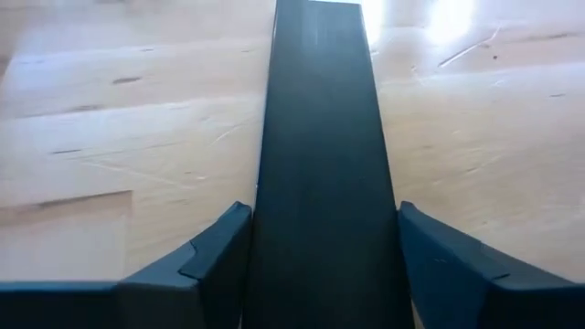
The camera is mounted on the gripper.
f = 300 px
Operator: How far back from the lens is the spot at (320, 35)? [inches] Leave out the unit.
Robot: 5.4
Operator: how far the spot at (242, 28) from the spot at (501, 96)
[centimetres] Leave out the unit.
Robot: 12.4
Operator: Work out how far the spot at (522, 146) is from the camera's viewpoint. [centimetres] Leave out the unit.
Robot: 11.7
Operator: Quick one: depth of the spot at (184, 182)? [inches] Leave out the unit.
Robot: 4.2
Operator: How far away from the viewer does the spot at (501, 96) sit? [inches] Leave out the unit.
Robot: 5.1
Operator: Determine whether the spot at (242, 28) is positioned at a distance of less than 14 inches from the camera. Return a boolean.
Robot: true
